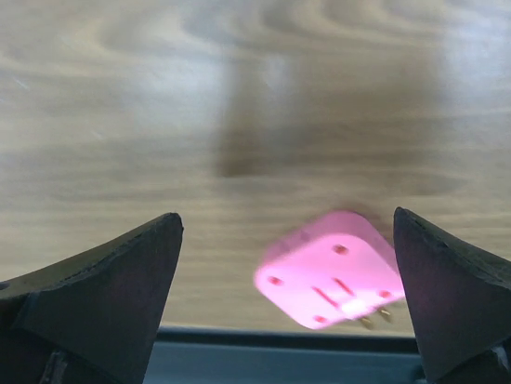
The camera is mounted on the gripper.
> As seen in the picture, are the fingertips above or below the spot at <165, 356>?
above
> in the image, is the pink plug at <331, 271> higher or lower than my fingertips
lower
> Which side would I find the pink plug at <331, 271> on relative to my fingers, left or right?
right
